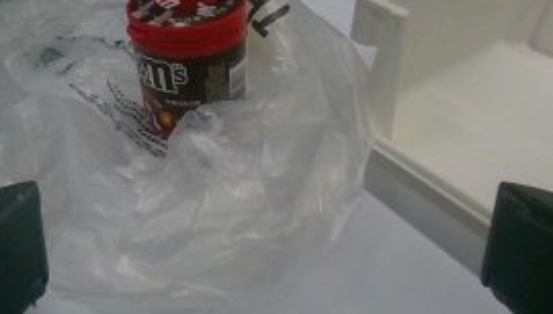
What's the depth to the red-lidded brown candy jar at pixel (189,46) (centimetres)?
approximately 21.8 cm

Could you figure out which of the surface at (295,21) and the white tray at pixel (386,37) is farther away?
the surface at (295,21)

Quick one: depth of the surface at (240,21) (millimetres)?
approximately 231 mm

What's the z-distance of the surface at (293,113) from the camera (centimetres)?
approximately 22.8 cm

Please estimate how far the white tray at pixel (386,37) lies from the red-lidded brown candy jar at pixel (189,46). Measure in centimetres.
approximately 9.3 cm

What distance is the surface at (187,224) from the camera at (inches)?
approximately 7.2 in

